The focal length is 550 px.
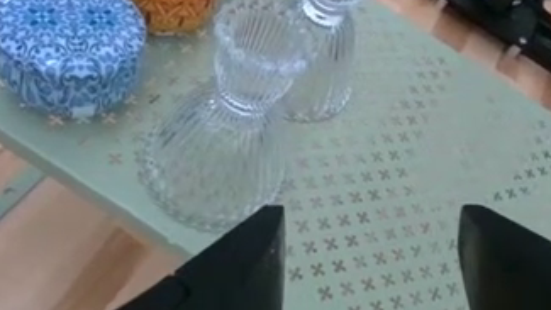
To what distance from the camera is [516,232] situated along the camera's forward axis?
88mm

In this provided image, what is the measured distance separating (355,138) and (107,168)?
0.14m

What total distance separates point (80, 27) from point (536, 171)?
281 millimetres

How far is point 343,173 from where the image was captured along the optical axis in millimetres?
306

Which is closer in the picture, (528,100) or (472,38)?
(528,100)

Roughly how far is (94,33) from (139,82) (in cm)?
4.8

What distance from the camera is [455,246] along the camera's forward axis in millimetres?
299

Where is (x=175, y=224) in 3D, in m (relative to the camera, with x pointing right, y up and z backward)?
(-0.045, -0.032, -0.257)

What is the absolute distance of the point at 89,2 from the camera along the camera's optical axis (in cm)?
25.1

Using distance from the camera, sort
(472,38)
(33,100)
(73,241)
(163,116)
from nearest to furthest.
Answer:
(33,100), (163,116), (73,241), (472,38)

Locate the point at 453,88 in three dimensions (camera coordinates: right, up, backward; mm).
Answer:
(122, 45, -364)

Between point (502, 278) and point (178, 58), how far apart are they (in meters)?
0.25

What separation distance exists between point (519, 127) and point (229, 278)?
1.103 feet

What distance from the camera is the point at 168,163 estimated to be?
0.24m

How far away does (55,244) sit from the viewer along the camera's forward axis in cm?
38.6

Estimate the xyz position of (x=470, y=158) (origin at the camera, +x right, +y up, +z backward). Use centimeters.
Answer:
(12.4, -0.2, -33.8)

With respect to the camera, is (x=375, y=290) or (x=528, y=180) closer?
(x=375, y=290)

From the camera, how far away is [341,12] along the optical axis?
0.27m

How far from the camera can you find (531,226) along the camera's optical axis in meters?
0.32

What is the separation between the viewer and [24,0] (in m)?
0.24

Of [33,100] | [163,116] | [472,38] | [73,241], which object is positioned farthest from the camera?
[472,38]

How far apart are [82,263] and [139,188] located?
0.514ft

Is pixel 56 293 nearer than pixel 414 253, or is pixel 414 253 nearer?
pixel 414 253
